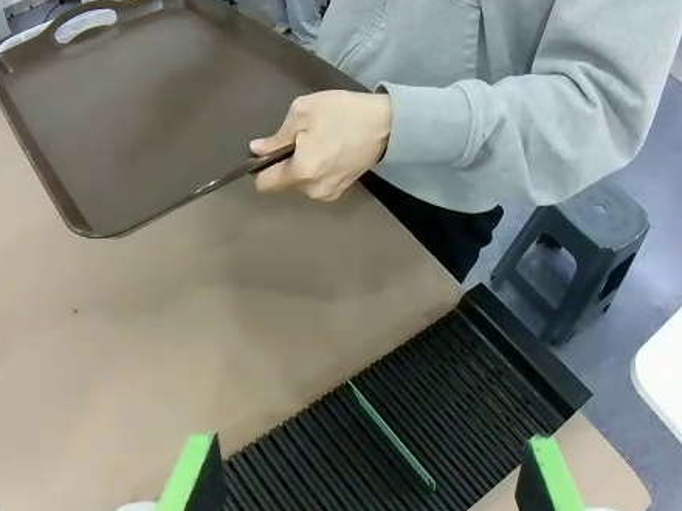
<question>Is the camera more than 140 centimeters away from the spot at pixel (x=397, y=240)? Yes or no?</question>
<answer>no</answer>
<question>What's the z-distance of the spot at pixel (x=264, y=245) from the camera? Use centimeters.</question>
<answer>68.3 centimeters</answer>
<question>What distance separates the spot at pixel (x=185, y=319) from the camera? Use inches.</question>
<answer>24.1 inches</answer>
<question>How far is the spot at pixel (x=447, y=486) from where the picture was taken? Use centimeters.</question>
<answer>48.9 centimeters</answer>
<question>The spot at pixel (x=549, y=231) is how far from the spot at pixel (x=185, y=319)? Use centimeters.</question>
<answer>115.3 centimeters</answer>
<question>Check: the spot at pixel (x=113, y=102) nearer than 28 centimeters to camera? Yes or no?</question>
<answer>no</answer>
